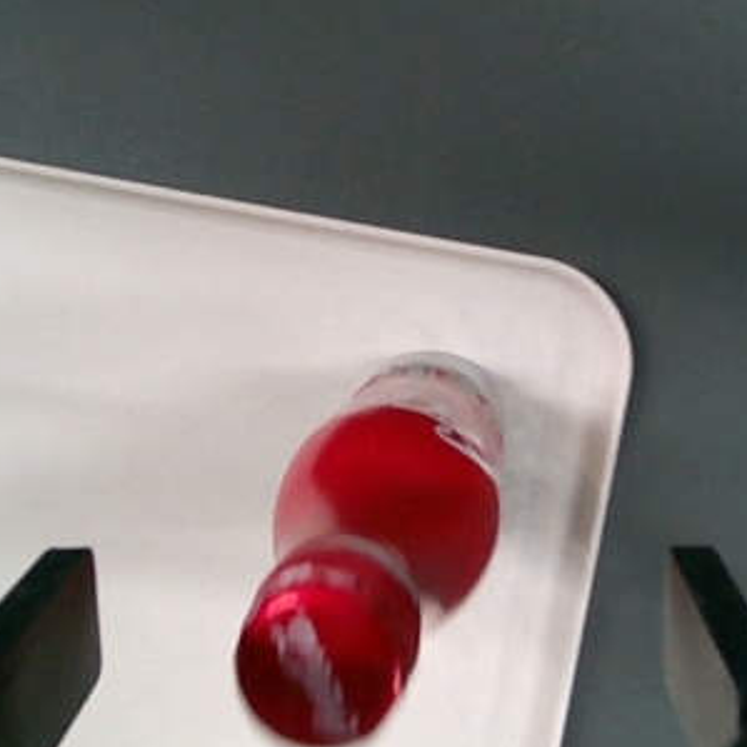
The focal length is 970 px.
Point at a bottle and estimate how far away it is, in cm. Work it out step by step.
Location: (388, 490)
Edges: (275, 522), (478, 576)
Size in the image = √((478 - 275)² + (576 - 522)²) = 210 px
Actual size ≈ 5.2 cm
Depth = focal length × actual size / size in the image = 970 × 5.2 / 210 = 24.0 cm
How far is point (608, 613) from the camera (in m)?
0.335
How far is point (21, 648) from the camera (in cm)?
11.4
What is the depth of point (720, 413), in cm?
33.5
